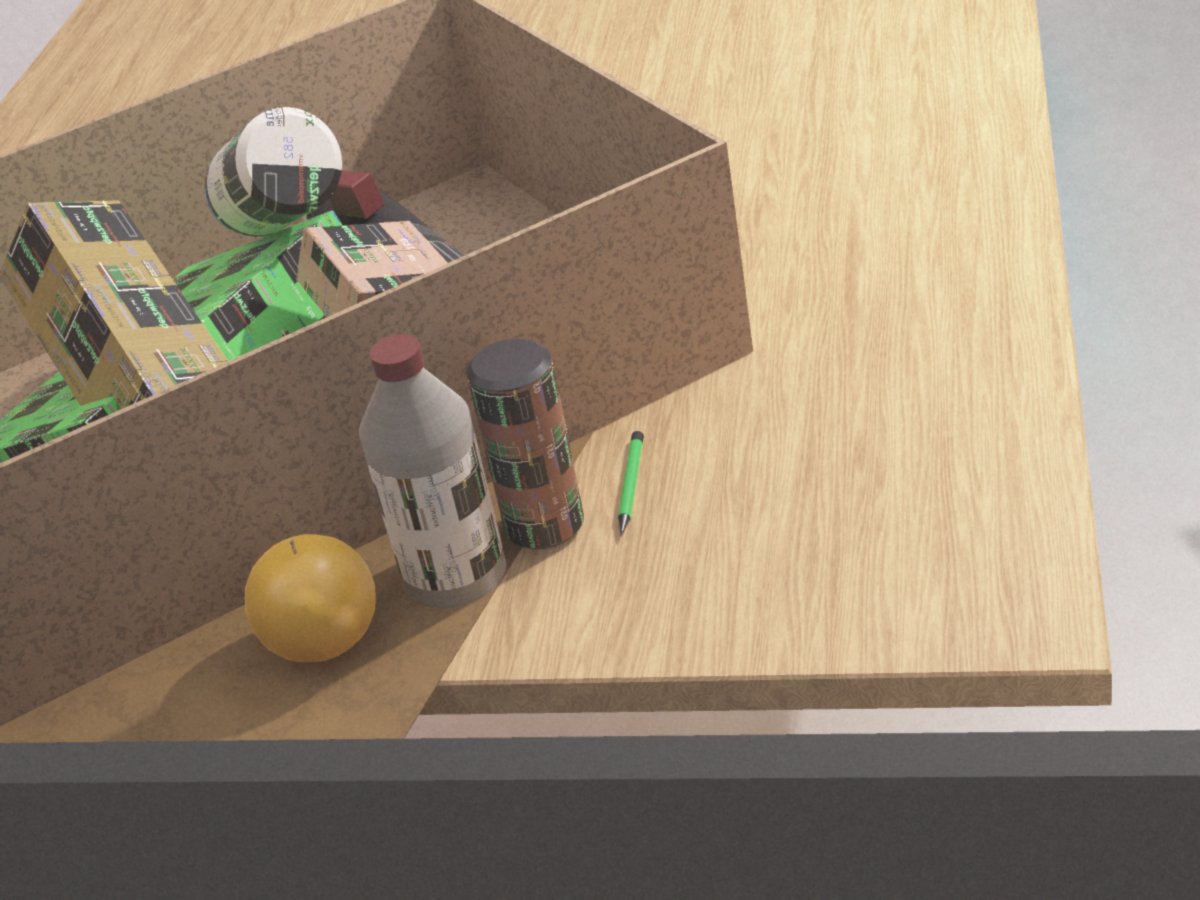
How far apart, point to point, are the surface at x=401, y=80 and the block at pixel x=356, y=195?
around 0.7 ft
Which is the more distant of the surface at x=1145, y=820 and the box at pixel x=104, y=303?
the box at pixel x=104, y=303
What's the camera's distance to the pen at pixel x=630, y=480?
around 4.1 ft
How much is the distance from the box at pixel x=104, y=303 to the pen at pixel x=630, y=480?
around 1.2 ft
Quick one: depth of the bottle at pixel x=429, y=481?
around 3.7 ft
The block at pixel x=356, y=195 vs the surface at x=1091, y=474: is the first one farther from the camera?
no
